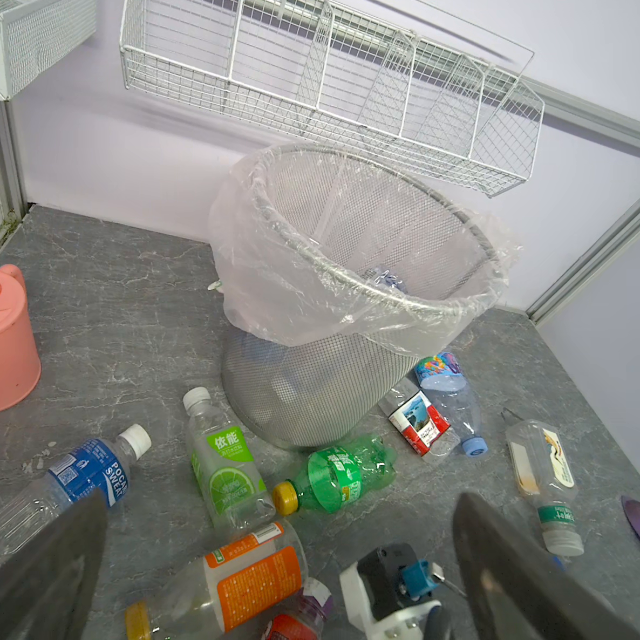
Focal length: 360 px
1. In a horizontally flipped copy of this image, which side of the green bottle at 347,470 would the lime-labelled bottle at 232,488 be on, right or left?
right
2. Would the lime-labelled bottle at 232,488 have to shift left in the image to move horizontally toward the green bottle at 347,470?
no
